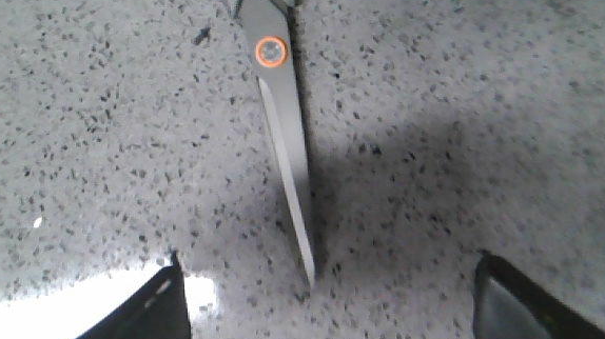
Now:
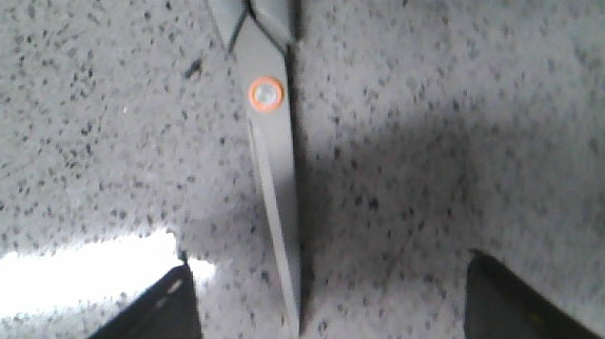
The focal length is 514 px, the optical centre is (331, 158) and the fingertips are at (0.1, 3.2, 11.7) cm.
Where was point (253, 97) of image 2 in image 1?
[259, 54]
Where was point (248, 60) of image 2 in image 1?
[253, 22]
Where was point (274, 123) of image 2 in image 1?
[280, 77]
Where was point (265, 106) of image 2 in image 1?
[271, 62]
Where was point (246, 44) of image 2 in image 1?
[250, 7]
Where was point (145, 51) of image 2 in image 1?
[157, 21]
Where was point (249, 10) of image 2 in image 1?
out of view
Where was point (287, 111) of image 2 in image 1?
[292, 68]
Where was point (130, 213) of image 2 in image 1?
[149, 172]
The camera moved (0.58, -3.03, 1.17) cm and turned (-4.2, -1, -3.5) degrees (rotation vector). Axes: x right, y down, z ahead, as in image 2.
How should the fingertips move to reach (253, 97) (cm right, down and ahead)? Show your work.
In image 1: (259, 54)
Lens distortion: small
Without the rotation = (259, 54) rotated by (4.2, 1, 3.5) degrees = (275, 10)
Shift in y = 10 - 97 = -87 px
Pixels from centre = 10 - 158 = -148 px
Depth = (focal length * move down - pixels from centre * move ahead) / shift = (514 * (-3.03) - (-148) * 1.17) / (-87) = (-1557.42 - (-173.16)) / (-87) = -1384.26 / (-87) = 15.9 cm
Right of the camera = (x - centre x) * depth / focal length = (253 - 331) * 15.9 / 514 = -2.4 cm
Down from the camera = (y - centre y) * depth / focal length = (97 - 158) * 15.9 / 514 = -1.9 cm
From the fingertips = (right, down, depth) - fingertips = (-2.4, -1.9, 15.9) - (0.1, 3.2, 11.7) = (-2.5, -5.1, 4.2) cm
Between the fingers? no
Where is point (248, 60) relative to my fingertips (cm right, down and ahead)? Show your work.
In image 1: (253, 22)
Lens distortion: small
Without the rotation = (253, 22) rotated by (4.2, 1, 3.5) degrees = (270, -23)
Shift in y = -23 - 60 = -83 px
Pixels from centre = -23 - 158 = -181 px
Depth = (focal length * move down - pixels from centre * move ahead) / shift = (514 * (-3.03) - (-181) * 1.17) / (-83) = (-1557.42 - (-211.77)) / (-83) = -1345.65 / (-83) = 16.2 cm
Right of the camera = (x - centre x) * depth / focal length = (248 - 331) * 16.2 / 514 = -2.6 cm
Down from the camera = (y - centre y) * depth / focal length = (60 - 158) * 16.2 / 514 = -3.1 cm
From the fingertips = (right, down, depth) - fingertips = (-2.6, -3.1, 16.2) - (0.1, 3.2, 11.7) = (-2.7, -6.3, 4.5) cm
Between the fingers? no
